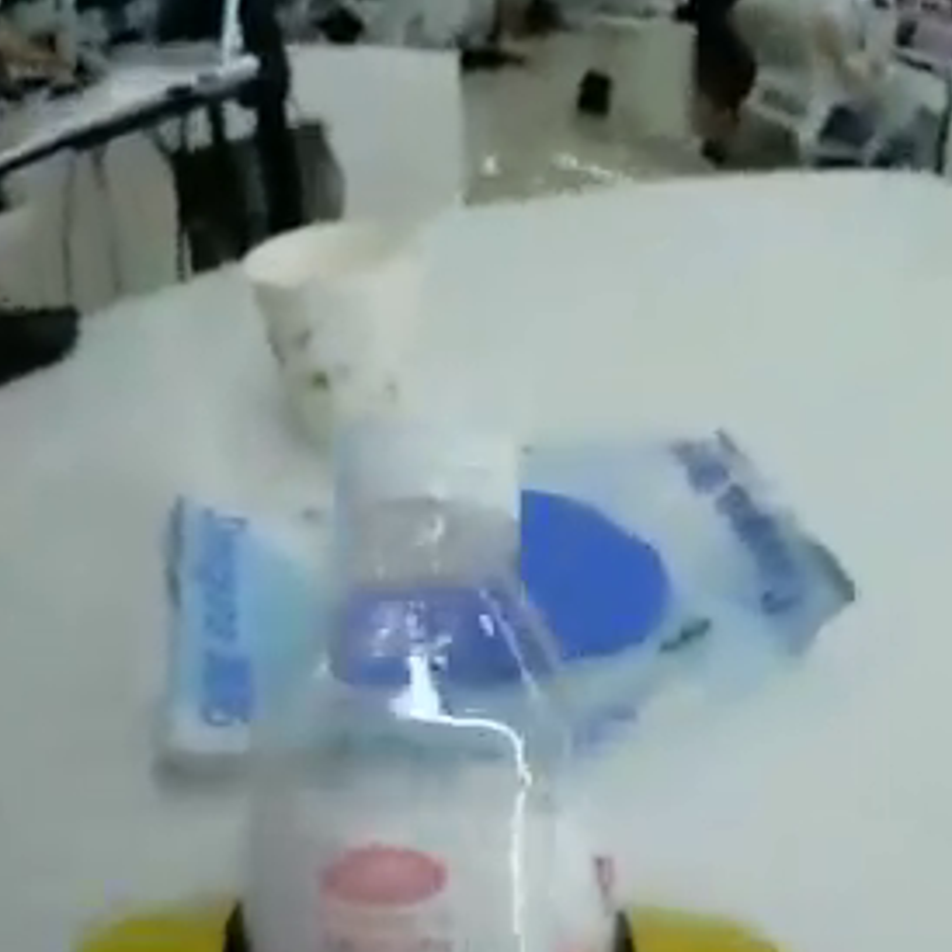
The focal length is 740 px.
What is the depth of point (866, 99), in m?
2.004
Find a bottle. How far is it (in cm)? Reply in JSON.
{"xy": [429, 915], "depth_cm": 7.8}
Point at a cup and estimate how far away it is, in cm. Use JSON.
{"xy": [335, 286], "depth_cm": 25.9}
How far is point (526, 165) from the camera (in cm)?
332.3
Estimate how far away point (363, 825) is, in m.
0.082
